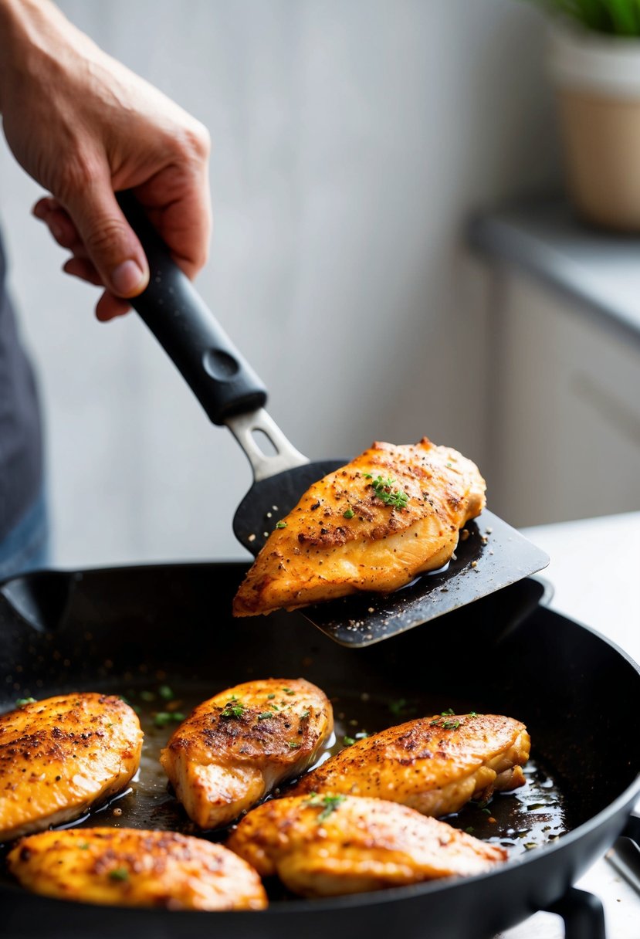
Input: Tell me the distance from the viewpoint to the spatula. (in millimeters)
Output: 905mm
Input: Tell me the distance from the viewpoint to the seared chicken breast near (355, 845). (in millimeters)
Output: 735mm
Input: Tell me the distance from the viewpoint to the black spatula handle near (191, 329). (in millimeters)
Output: 913mm
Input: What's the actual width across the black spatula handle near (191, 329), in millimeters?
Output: 31mm
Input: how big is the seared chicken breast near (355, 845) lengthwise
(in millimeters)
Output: 119mm
